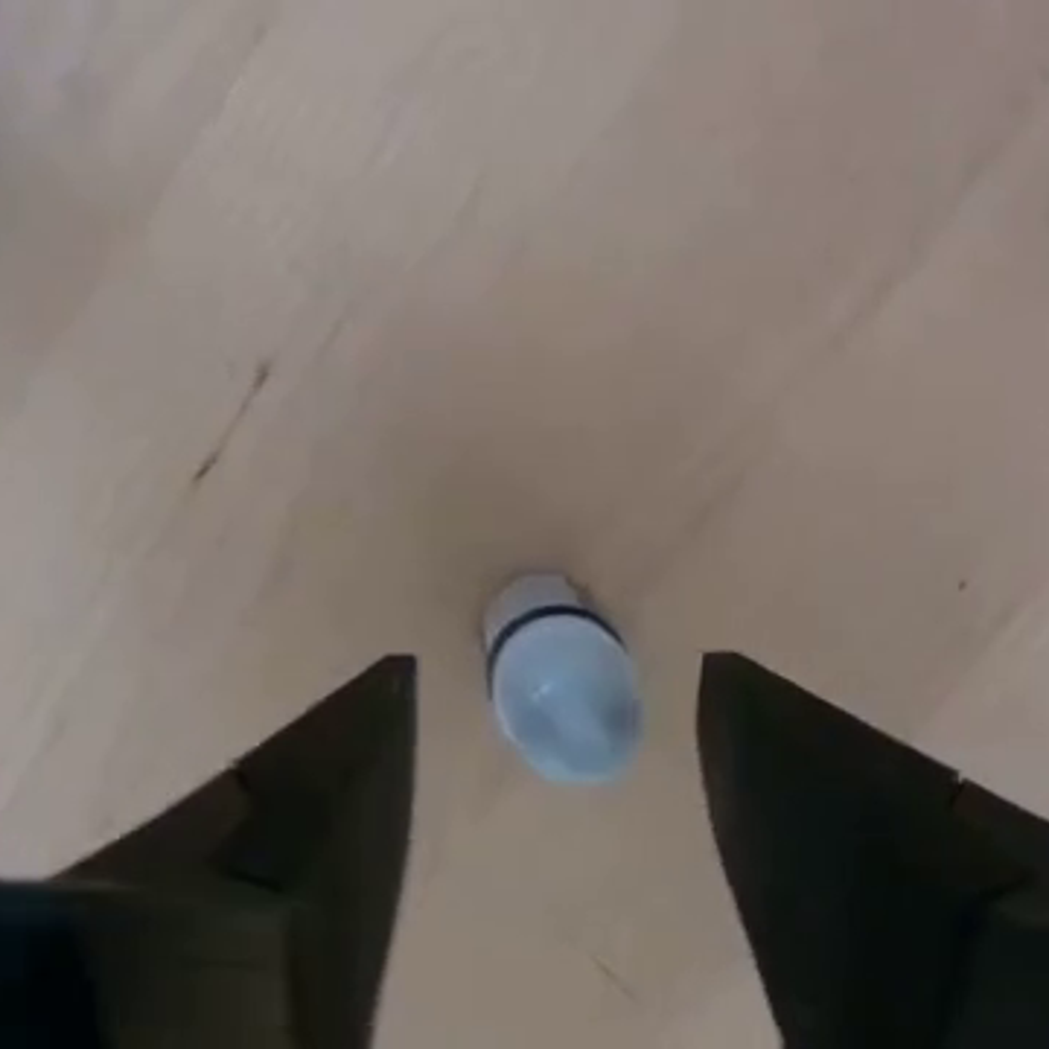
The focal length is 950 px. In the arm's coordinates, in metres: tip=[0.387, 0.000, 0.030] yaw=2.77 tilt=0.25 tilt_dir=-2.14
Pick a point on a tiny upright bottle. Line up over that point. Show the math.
Tiny upright bottle: pixel (560, 674)
Going straight down, the gripper lands at: (541, 699)
Gap right in the image: about 0.002 m
Gap up in the image: about 0.004 m
Image right, in the arm's axes = (cos(yaw), sin(yaw)) = (cos(2.77), sin(2.77)) = (-0.932, 0.363)
Image up, in the arm's axes = (-sin(yaw), cos(yaw)) = (-0.363, -0.932)
Move = gap right * image right + gap up * image up = 0.002 * (-0.932, 0.363) + 0.004 * (-0.363, -0.932) = (-0.003, -0.003) m
New position = tip + move = (0.387, 0.000) + (-0.003, -0.003) = (0.384, -0.003) m
Distance to move = sqrt((-0.003)^2 + (-0.003)^2) = 0.004 m
Lined up already (within 0.02 m)? 0.004 < 0.02, so yes
